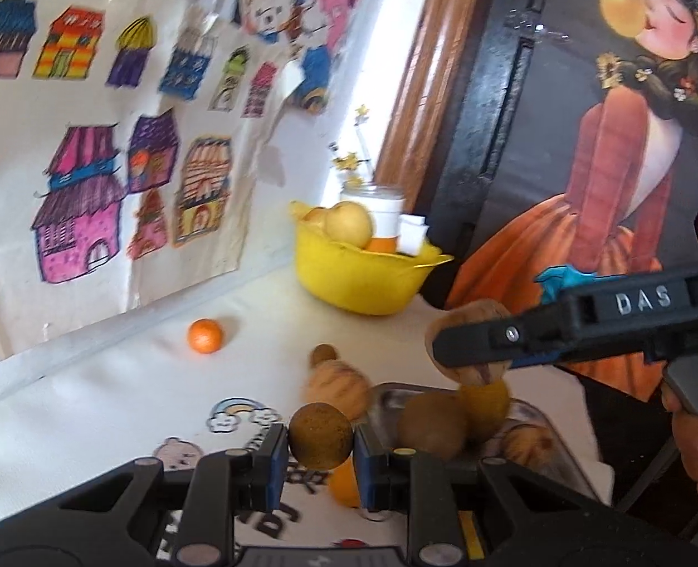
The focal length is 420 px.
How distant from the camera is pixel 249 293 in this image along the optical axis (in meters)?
0.488

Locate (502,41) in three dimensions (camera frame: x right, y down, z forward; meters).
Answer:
(0.316, -0.502, 0.699)

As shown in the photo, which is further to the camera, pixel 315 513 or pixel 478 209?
pixel 478 209

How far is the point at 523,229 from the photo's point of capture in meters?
0.795

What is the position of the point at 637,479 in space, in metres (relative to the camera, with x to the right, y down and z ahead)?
(0.830, 0.511, 0.856)

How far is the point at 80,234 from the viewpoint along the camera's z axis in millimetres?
247

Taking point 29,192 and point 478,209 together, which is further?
point 478,209

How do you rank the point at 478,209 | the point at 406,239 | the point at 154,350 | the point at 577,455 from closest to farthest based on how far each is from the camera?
1. the point at 154,350
2. the point at 577,455
3. the point at 406,239
4. the point at 478,209

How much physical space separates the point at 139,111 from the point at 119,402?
213 mm

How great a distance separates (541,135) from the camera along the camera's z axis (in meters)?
0.734

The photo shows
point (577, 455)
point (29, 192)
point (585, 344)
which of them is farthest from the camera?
point (577, 455)

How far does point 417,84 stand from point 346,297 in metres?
0.345

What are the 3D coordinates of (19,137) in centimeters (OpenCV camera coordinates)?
(-18.6, -9.3, 17.2)

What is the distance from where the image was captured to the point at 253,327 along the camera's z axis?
422 mm

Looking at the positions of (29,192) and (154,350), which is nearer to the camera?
(29,192)

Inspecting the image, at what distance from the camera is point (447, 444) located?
28.9 centimetres

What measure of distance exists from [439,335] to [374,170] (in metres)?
0.490

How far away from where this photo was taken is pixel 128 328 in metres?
0.326

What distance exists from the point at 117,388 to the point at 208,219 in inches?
7.38

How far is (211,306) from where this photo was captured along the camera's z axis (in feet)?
1.428

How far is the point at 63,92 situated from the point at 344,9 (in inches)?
15.92

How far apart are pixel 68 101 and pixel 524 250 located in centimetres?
81.3

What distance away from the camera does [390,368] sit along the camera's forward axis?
0.431 m
